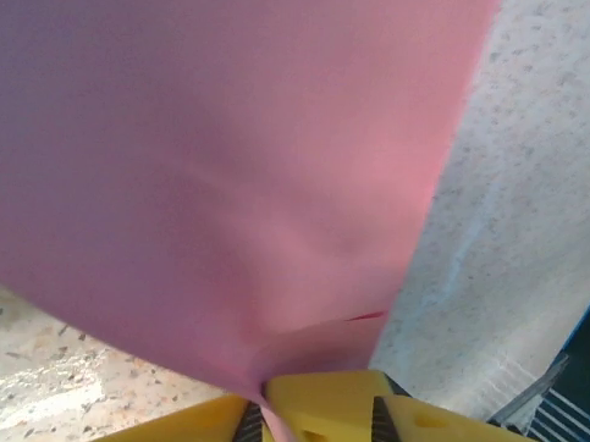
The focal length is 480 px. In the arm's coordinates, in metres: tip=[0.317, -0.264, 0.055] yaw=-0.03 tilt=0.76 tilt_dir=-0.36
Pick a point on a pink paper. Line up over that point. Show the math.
Pink paper: at (186, 149)
Going straight down, the gripper lands at: (205, 300)
Offset right in the picture ~ 0.004 m
Offset up in the picture ~ 0.040 m
Picture right, in the arm's axes = (cos(yaw), sin(yaw)) = (cos(-0.03), sin(-0.03)) = (1.000, -0.030)
Picture up, in the arm's axes = (-sin(yaw), cos(yaw)) = (0.030, 1.000)
Move = offset right * picture right + offset up * picture up = 0.004 * (1.000, -0.030) + 0.040 * (0.030, 1.000) = (0.005, 0.040) m
New position = tip + move = (0.317, -0.264) + (0.005, 0.040) = (0.322, -0.224) m
Length of the move = sqrt(0.005**2 + 0.040**2) = 0.040 m
Lined up already (within 0.02 m)? 0.040 >= 0.02, so no
